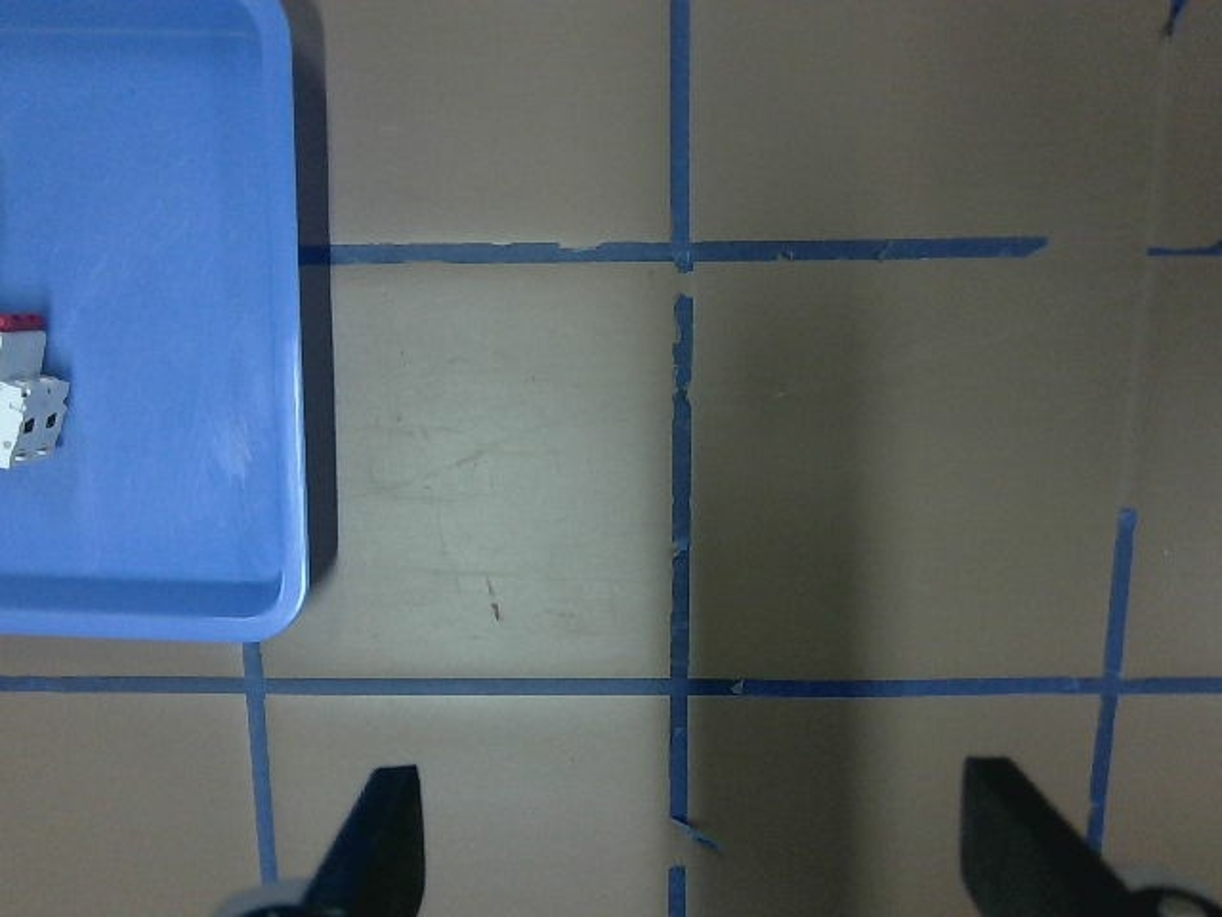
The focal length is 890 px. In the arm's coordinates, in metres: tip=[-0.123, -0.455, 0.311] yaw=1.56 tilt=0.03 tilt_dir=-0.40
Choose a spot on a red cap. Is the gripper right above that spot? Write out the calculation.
Red cap: at (10, 323)
Going straight down, the gripper lands at: (649, 486)
Gap right in the picture ≈ -0.316 m
Gap up in the picture ≈ 0.095 m
Picture right, in the arm's axes = (cos(yaw), sin(yaw)) = (cos(1.56), sin(1.56)) = (0.011, 1.000)
Picture up, in the arm's axes = (-sin(yaw), cos(yaw)) = (-1.000, 0.011)
Move = gap right * picture right + gap up * picture up = -0.316 * (0.011, 1.000) + 0.095 * (-1.000, 0.011) = (-0.098, -0.315) m
Goal = tip + move = (-0.123, -0.455) + (-0.098, -0.315) = (-0.221, -0.770) m
Length of the move = sqrt((-0.098)^2 + (-0.315)^2) = 0.330 m
Lined up (within 0.02 m)? 0.330 >= 0.02, so no
